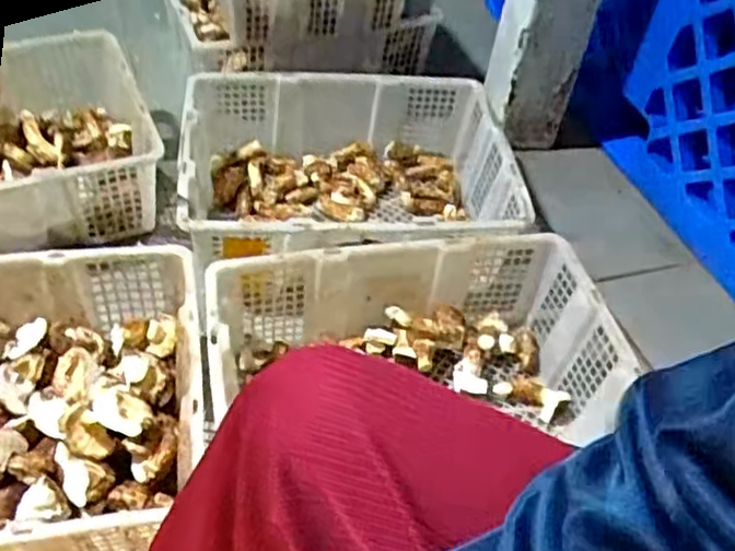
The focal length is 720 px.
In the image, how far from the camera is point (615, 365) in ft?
2.796

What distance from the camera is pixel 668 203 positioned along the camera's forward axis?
1231 millimetres

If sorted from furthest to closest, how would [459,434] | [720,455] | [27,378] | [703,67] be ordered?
1. [703,67]
2. [27,378]
3. [459,434]
4. [720,455]

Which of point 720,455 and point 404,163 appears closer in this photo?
point 720,455

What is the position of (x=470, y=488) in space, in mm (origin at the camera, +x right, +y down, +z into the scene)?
(59, 121, 410)

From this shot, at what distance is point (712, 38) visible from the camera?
3.370 ft

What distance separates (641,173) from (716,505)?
3.410 ft

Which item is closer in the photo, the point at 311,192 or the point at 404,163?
the point at 311,192

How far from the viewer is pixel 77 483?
769 millimetres

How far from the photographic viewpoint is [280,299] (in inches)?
36.14

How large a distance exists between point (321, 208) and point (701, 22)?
0.591m

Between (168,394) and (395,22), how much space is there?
2.554ft

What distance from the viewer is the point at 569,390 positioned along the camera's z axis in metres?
0.933

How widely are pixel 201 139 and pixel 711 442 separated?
0.911m

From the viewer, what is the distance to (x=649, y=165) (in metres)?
1.215

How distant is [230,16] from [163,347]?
0.589 meters

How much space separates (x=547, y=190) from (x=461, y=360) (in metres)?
0.469

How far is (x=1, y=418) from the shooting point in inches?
31.32

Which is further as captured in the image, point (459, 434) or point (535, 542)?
point (459, 434)

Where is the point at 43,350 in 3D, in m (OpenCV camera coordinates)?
(-0.385, 0.089, 0.858)

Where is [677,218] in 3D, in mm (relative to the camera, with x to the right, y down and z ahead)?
(536, -99, 1249)

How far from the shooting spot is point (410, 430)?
0.411 metres

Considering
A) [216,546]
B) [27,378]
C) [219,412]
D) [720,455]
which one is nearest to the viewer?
[720,455]
